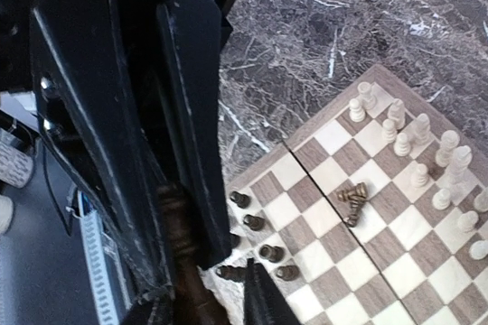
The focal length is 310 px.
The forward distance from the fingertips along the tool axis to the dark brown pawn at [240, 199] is 183 mm.
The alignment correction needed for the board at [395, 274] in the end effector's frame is 156 mm to the right and 120 mm down.
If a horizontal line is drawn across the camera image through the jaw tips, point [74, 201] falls above it.
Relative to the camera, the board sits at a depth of 207 mm.
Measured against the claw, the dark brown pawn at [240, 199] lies right.
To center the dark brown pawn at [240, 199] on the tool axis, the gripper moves 31 mm to the right and 120 mm down.
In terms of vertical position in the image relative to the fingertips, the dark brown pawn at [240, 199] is further up.
